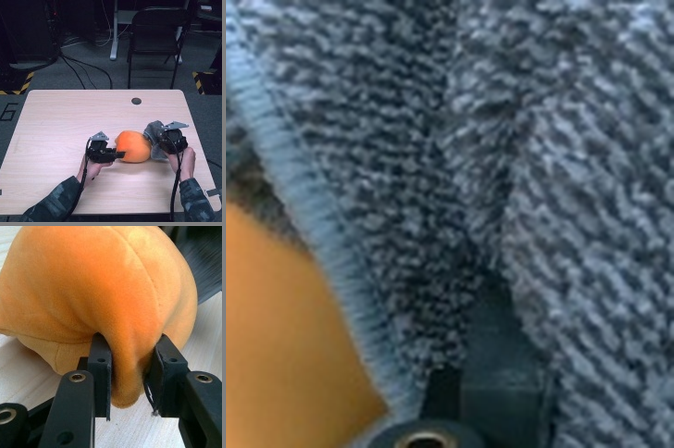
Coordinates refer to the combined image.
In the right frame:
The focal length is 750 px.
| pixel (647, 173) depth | 2.9 in |
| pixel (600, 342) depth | 2.9 in |
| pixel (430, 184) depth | 3.6 in |
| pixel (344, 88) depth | 3.5 in |
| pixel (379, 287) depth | 3.7 in |
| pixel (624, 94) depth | 2.9 in |
